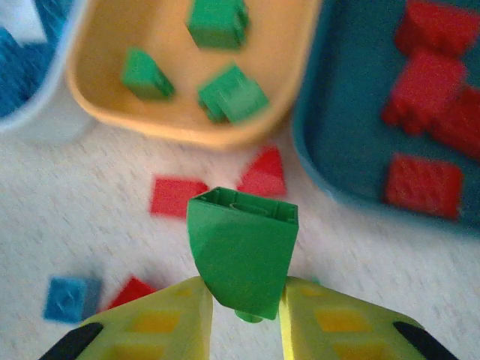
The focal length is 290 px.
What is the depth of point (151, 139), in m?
0.254
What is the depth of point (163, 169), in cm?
24.6
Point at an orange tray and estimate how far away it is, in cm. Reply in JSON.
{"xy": [274, 56], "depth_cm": 24.3}
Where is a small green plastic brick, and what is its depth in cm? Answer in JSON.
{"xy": [142, 78], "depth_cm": 22.7}
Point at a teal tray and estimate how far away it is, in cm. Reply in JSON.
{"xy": [346, 146], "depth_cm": 21.8}
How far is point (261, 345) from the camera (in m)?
0.205
